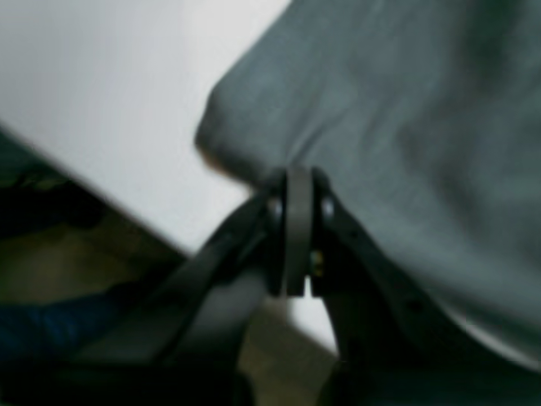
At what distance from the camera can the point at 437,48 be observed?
0.121m

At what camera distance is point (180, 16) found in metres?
0.140

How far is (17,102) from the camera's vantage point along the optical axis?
0.162 meters

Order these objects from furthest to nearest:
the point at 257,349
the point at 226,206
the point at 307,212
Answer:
the point at 257,349, the point at 226,206, the point at 307,212

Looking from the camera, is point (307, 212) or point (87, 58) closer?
point (307, 212)

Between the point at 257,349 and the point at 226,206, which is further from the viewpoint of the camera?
the point at 257,349

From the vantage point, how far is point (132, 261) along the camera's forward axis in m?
0.867

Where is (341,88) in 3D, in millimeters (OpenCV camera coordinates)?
(30, -48, 127)

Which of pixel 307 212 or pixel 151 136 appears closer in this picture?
pixel 307 212

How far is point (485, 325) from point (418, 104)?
0.094 meters

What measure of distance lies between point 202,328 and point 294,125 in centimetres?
9.3

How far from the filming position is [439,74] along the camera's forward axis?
0.121m

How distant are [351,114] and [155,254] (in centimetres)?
82.3

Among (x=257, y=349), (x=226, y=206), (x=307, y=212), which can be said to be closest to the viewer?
(x=307, y=212)

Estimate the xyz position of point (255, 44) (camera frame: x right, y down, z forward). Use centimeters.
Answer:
(-0.6, -6.7, 13.1)

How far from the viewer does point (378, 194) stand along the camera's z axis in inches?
4.95

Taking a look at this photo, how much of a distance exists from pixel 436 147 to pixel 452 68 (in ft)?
0.106

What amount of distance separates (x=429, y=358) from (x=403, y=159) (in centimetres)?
9.2

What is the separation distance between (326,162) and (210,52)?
0.229 ft

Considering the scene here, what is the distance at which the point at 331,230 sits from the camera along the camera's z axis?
88 mm

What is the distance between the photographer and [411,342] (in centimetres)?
5.3

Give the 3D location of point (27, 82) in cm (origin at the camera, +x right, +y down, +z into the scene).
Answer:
(-12.1, -6.0, 16.1)

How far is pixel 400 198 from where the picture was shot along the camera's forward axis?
0.410 ft
